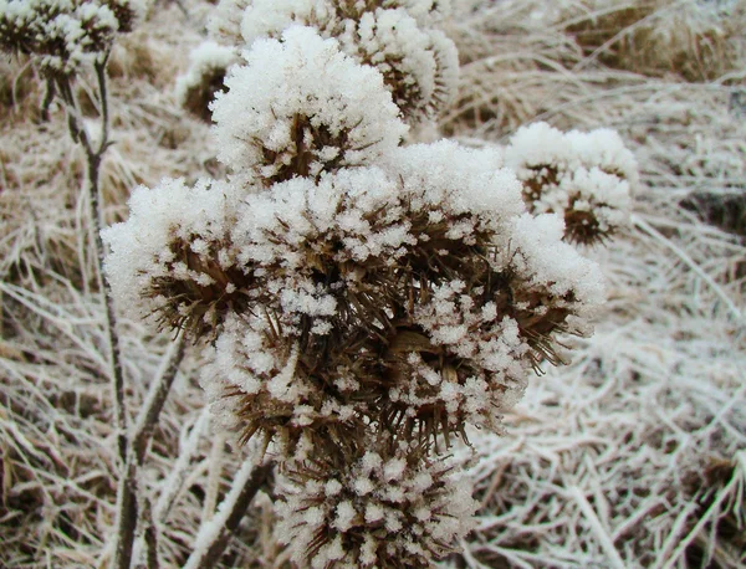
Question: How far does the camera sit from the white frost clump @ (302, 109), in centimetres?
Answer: 14.4 cm

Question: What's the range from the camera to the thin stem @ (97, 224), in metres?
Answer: 0.243 m

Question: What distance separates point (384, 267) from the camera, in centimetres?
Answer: 14.6 cm

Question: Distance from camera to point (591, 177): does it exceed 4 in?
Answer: Yes

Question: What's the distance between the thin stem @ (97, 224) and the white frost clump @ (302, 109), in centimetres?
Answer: 11.7 cm

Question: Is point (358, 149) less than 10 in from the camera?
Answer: Yes

